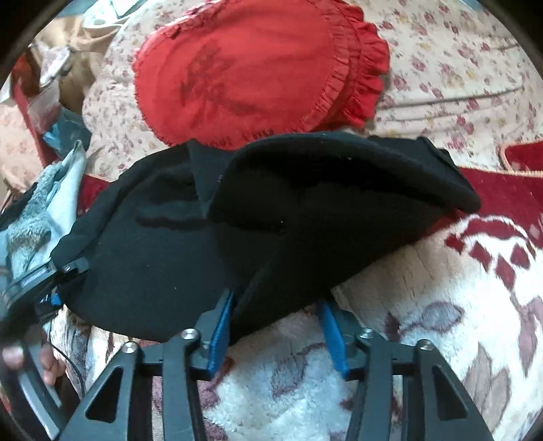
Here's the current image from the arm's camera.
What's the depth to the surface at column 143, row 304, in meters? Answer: 0.139 meters
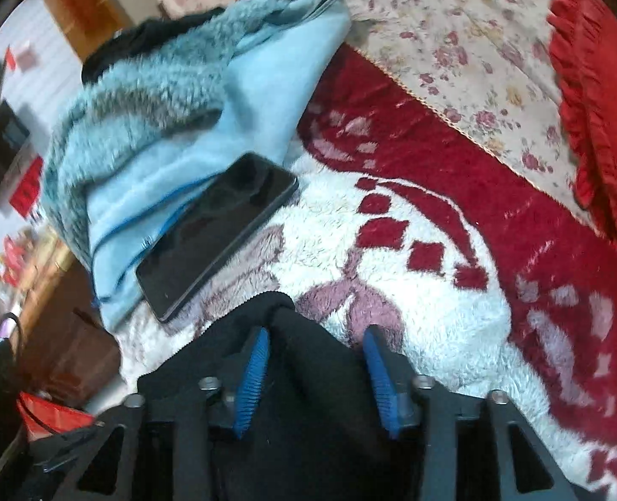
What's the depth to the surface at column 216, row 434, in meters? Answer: 0.059 meters
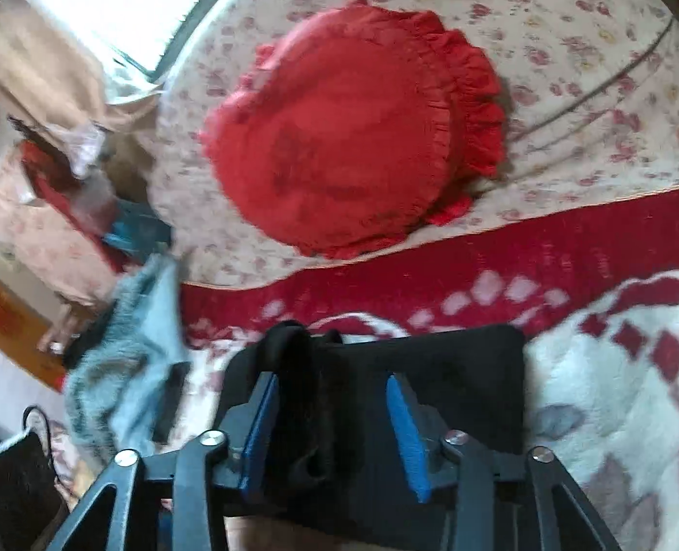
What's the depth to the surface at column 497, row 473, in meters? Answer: 0.061 meters
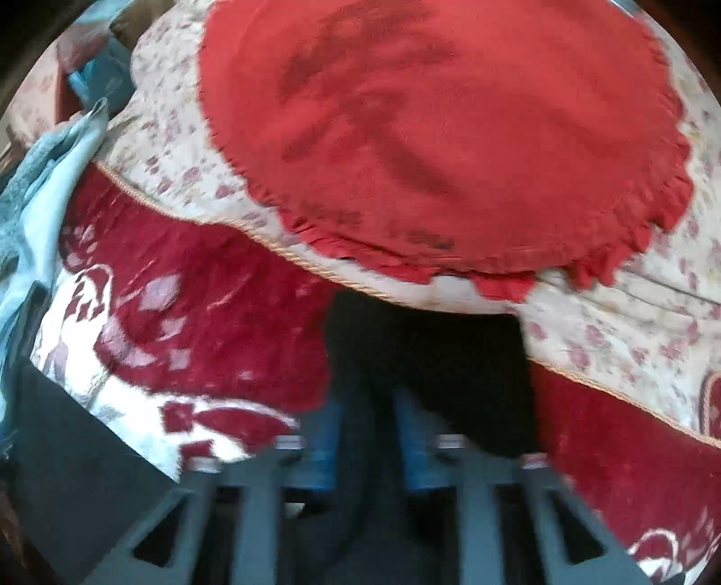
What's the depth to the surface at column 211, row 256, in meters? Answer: 0.168 meters
